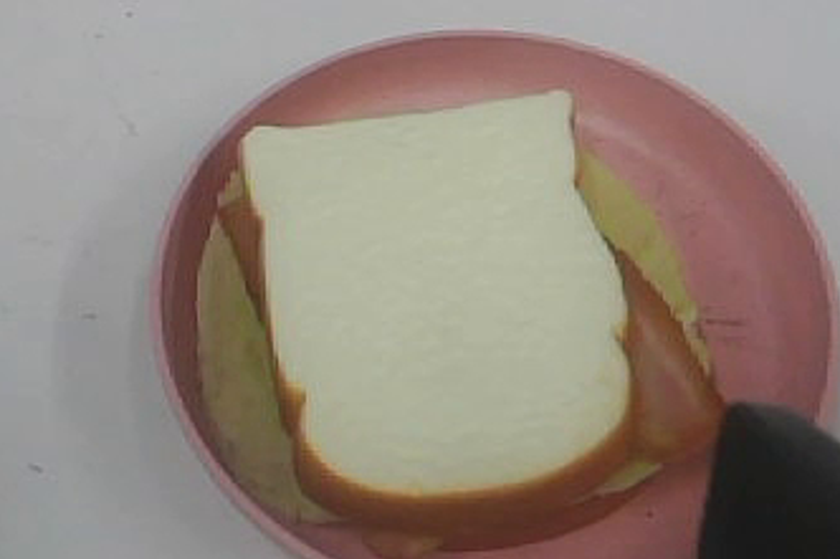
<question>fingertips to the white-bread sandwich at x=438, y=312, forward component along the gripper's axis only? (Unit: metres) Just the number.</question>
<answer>0.21</answer>
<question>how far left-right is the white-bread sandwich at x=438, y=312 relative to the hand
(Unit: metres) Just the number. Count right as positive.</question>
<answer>0.03</answer>
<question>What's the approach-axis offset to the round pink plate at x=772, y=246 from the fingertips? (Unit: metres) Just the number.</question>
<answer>0.26</answer>
